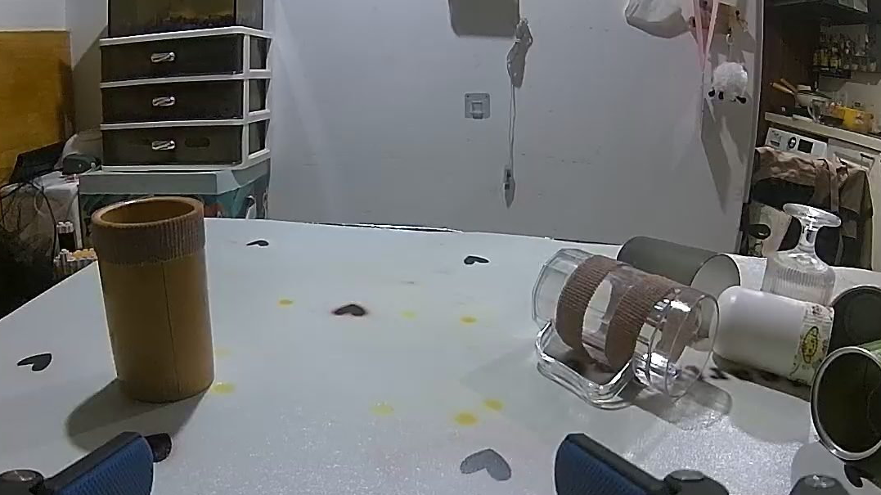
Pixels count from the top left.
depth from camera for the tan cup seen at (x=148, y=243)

The depth is 33.7 centimeters.

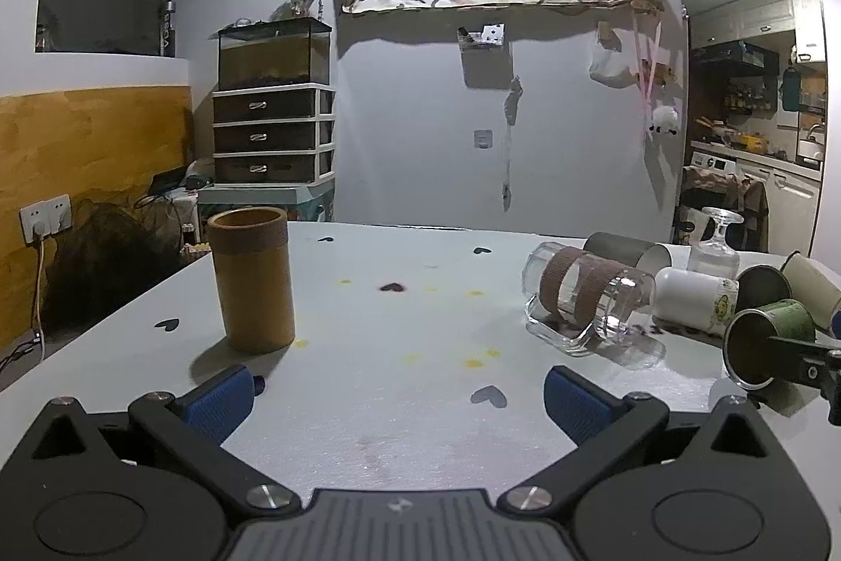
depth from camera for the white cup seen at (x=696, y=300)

The depth is 38.6 centimeters.

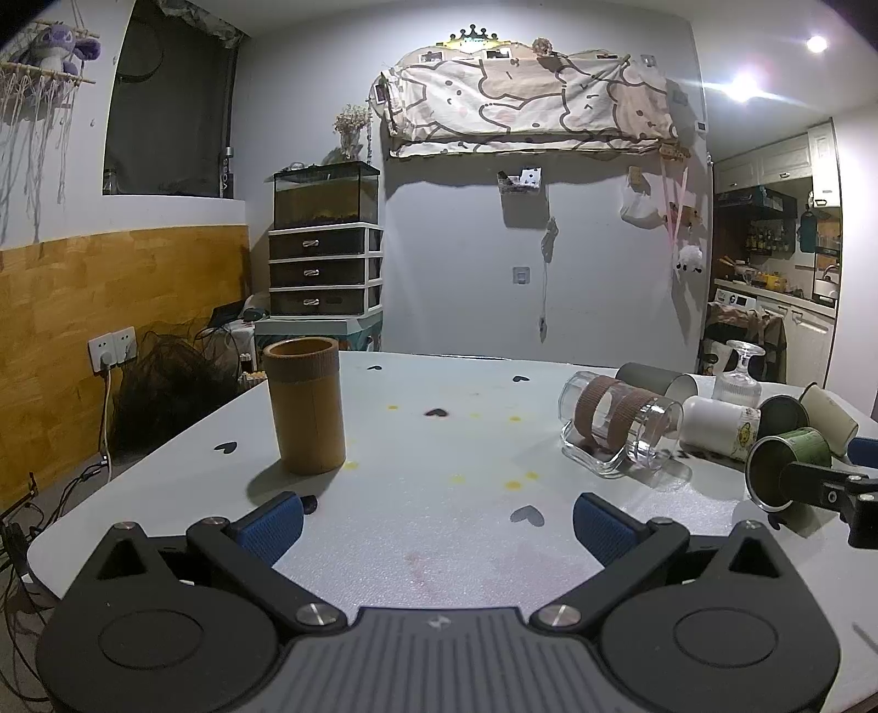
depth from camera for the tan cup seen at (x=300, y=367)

The depth is 33.8 centimeters.

